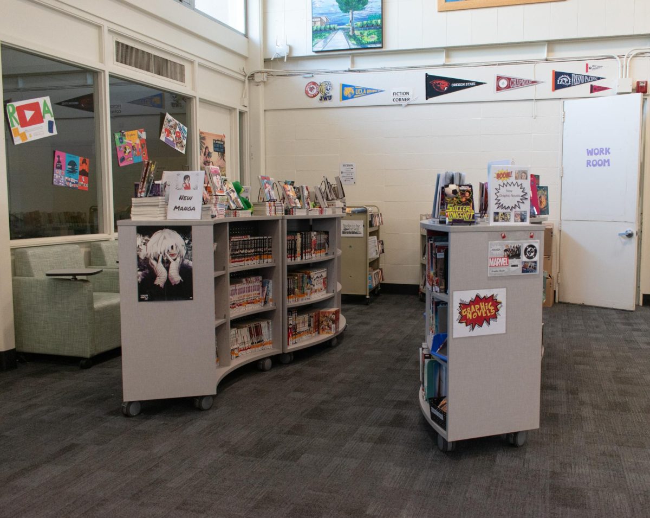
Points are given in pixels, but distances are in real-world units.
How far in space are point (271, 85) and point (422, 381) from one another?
6.16 metres

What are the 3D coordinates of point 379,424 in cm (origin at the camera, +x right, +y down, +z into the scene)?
(32, 98, 358)

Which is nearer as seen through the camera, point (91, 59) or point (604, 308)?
point (91, 59)

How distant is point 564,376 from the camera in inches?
179

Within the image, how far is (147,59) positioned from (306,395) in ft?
13.8

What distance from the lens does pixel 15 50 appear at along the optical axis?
489 cm

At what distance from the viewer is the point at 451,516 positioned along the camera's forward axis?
2.52m

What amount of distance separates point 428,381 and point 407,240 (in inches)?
202

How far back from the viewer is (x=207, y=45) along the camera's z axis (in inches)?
300

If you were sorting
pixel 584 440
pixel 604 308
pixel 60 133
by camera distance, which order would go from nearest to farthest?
pixel 584 440, pixel 60 133, pixel 604 308

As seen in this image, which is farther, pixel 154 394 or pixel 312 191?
pixel 312 191

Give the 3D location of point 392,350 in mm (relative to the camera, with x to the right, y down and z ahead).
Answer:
(601, 811, 5379)

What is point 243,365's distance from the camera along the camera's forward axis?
15.4 ft

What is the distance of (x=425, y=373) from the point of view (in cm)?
341

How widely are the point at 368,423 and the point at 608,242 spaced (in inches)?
196

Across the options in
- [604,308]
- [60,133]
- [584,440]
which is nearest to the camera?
[584,440]

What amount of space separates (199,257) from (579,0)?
20.5 ft

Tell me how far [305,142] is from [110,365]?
4.80 m

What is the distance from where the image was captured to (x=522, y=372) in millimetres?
3193

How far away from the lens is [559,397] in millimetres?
4055

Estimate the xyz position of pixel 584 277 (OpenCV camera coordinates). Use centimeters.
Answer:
(321, 23, 749)

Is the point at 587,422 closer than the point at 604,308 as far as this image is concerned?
Yes

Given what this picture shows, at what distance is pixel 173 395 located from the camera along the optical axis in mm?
3750
